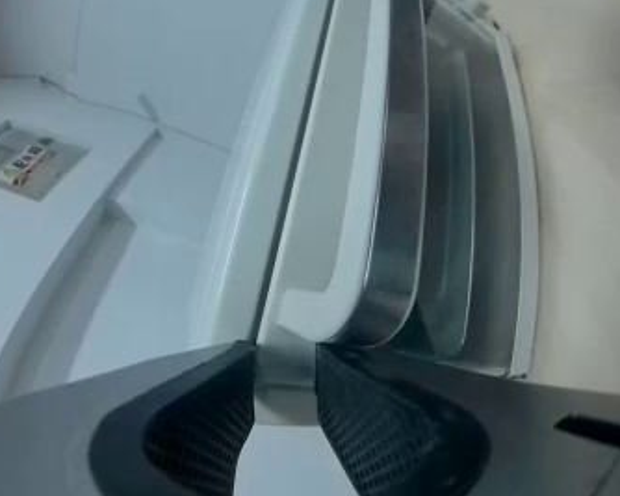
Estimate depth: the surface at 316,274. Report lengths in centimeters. 12 centimeters
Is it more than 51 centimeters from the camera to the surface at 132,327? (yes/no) Yes
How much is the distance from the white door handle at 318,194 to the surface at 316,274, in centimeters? 4 centimeters
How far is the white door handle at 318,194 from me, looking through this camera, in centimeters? 12 centimeters
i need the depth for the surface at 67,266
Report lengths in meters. 0.82 meters
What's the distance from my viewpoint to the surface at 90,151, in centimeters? 109 centimeters
